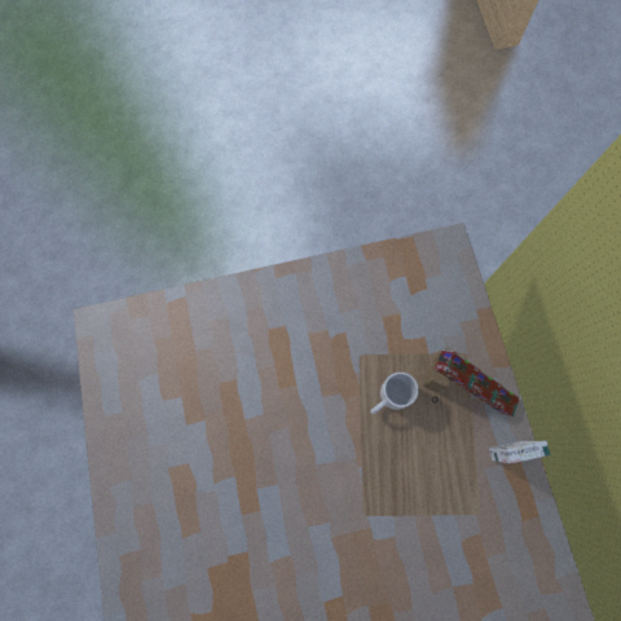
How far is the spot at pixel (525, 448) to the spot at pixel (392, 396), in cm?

26.9

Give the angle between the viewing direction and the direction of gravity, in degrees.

15

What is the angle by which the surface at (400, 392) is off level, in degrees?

0

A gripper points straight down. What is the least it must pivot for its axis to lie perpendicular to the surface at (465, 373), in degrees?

38

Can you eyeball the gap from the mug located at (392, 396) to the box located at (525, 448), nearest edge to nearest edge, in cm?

18.1

